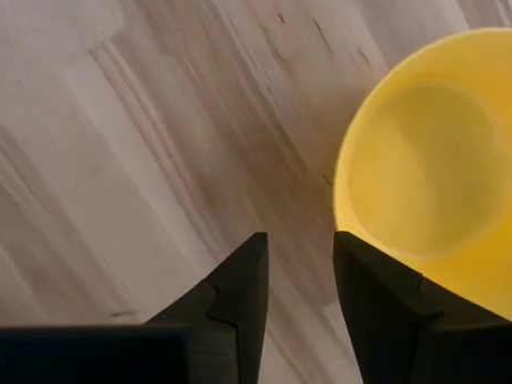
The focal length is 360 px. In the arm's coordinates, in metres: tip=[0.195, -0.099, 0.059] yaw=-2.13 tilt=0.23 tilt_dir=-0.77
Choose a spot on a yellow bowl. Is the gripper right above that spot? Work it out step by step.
Yellow bowl: at (466, 166)
Spot straight below the gripper: (285, 198)
Error right in the picture ≈ 0.097 m
Error up in the picture ≈ 0.016 m
Picture right, in the arm's axes = (cos(yaw), sin(yaw)) = (cos(-2.13), sin(-2.13)) = (-0.531, -0.848)
Picture up, in the arm's axes = (-sin(yaw), cos(yaw)) = (0.848, -0.531)
Move = error right × picture right + error up × picture up = 0.097 × (-0.531, -0.848) + 0.016 × (0.848, -0.531) = (-0.038, -0.091) m
Goal = tip + move = (0.195, -0.099) + (-0.038, -0.091) = (0.157, -0.190) m
Distance to move = √((-0.038)² + (-0.091)²) = 0.099 m
Lined up (within 0.02 m)? 0.099 ≥ 0.02, so no
